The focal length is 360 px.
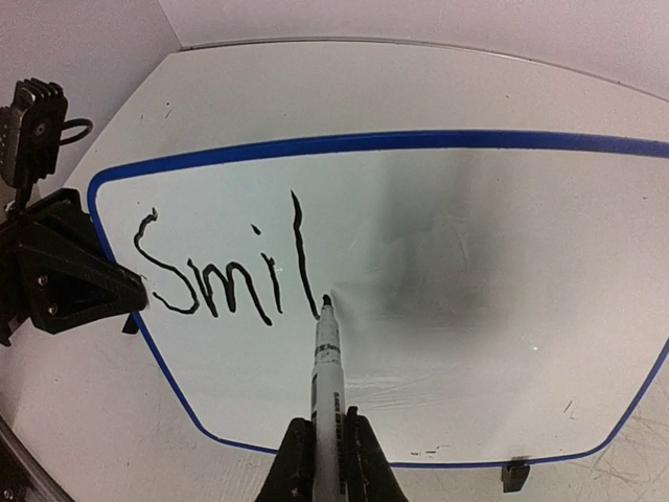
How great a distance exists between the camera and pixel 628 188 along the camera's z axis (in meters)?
0.099

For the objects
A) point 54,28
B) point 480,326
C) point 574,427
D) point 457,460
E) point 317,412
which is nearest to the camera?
point 317,412

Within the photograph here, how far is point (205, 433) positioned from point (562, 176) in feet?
0.901

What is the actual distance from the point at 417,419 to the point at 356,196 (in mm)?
131

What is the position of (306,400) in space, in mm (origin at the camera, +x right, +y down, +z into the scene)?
(-12, 82, 189)

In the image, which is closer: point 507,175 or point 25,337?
point 507,175

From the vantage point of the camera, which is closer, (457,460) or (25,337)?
(457,460)

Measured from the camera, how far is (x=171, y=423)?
27.6cm

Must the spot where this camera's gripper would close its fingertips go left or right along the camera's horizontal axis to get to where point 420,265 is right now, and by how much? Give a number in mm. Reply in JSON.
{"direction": "right", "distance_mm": 33}

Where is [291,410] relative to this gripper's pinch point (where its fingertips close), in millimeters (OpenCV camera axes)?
(-24, 42, 103)

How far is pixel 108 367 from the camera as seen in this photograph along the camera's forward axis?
31.4cm

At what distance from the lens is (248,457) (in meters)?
0.252

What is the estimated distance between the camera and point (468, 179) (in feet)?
0.373

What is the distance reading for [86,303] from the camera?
176 millimetres

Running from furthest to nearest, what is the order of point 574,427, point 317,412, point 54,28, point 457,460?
point 54,28 → point 457,460 → point 574,427 → point 317,412

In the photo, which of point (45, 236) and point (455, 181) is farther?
point (45, 236)

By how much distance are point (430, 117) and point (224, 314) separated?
330 mm

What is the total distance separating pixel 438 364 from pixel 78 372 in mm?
372

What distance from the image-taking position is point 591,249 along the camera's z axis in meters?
0.114

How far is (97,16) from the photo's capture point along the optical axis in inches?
18.03

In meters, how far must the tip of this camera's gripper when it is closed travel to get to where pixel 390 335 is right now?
0.067

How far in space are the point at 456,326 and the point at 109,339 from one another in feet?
1.140

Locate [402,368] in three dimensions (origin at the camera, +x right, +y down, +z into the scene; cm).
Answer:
(3.6, 5.5, 16.3)

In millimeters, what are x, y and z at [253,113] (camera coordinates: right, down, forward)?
(-99, -185, 450)

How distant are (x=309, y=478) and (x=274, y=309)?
10.0 cm

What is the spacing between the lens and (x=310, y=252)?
141 mm

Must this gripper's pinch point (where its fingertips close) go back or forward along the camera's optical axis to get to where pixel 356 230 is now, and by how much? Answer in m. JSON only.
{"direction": "forward", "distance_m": 0.038}
